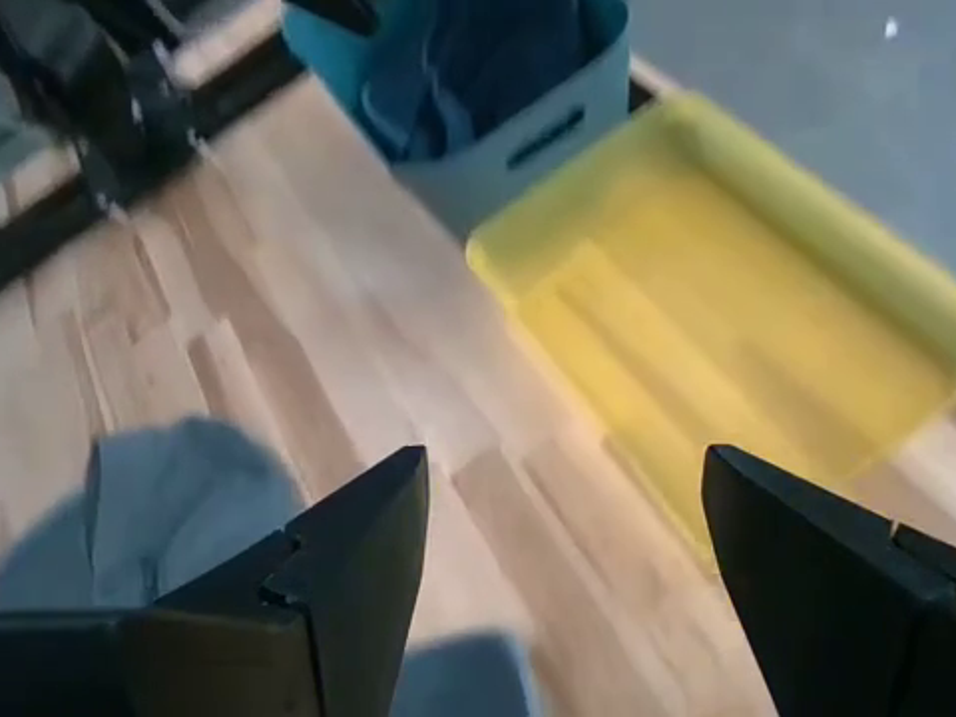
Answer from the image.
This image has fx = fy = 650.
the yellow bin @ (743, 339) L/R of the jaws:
right
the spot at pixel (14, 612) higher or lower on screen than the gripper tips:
lower
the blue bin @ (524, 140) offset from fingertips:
left by 1 cm / up by 4 cm / forward by 33 cm
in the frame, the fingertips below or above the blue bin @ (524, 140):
below
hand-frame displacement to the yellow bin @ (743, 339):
right by 13 cm / down by 8 cm / forward by 30 cm
